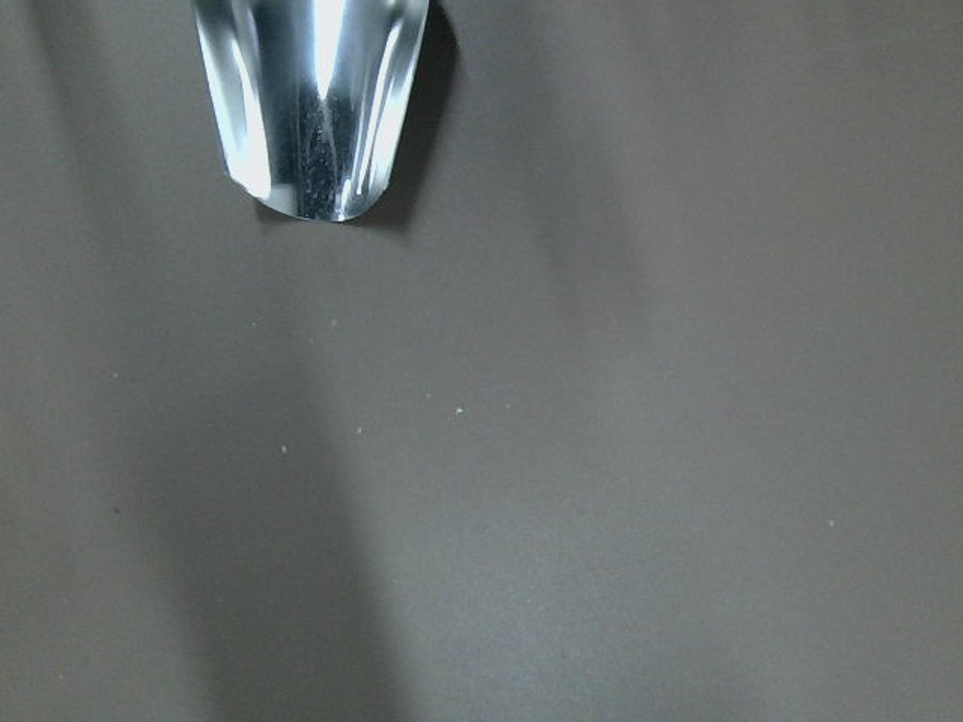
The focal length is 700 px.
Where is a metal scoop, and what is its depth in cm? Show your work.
Position in the image: (309, 75)
Endpoints: (214, 110), (405, 110)
Size in pixels = 405 − 214 = 191 px
Physical size ≈ 7.9 cm
Distance from the camera = focal length × physical size / size in pixels = 700 × 7.9 / 191 = 29.0 cm
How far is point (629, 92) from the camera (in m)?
0.315
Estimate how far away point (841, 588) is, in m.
0.326
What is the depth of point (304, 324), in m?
0.317
